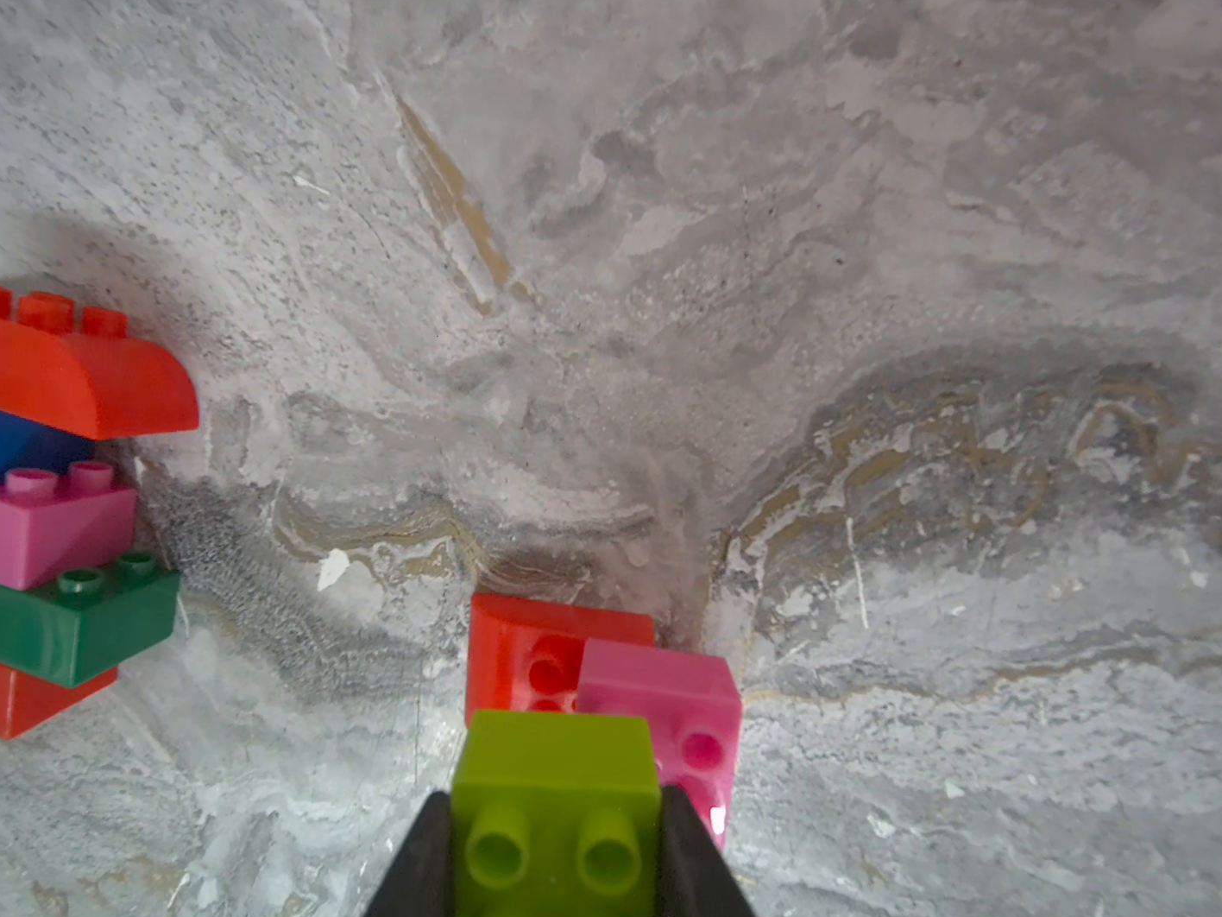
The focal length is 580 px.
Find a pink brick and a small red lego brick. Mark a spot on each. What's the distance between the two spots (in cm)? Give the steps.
Pink brick: at (19, 531), depth ≈ 13.9 cm
Small red lego brick: at (525, 635), depth ≈ 13.6 cm
Offset in the image plane ≈ 12.4 cm
Depth offset = 13.9 - 13.6 = 0.3 cm
Total distance = sqrt(offset in the image plane^2 + depth offset^2) = sqrt(12.4^2 + 0.3^2) = 12.4 cm
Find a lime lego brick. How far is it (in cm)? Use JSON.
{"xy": [554, 775], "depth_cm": 8.4}
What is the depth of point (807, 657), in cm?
14.7
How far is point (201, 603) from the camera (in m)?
0.170
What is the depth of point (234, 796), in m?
0.177
